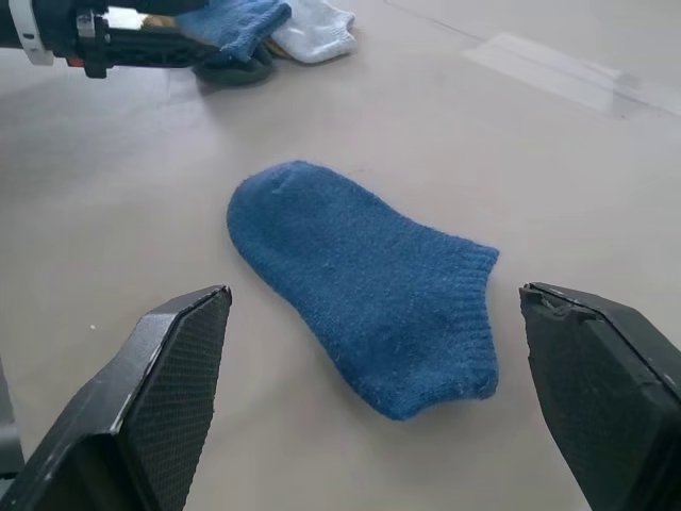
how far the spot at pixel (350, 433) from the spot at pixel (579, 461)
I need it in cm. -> 8.8 centimetres
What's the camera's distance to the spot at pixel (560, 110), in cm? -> 26.8 centimetres
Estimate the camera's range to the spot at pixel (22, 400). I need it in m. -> 0.173 metres
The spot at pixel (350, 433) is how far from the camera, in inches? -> 5.9 inches
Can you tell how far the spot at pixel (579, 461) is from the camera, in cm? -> 7.4 centimetres
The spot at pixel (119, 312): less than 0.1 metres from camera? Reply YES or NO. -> NO
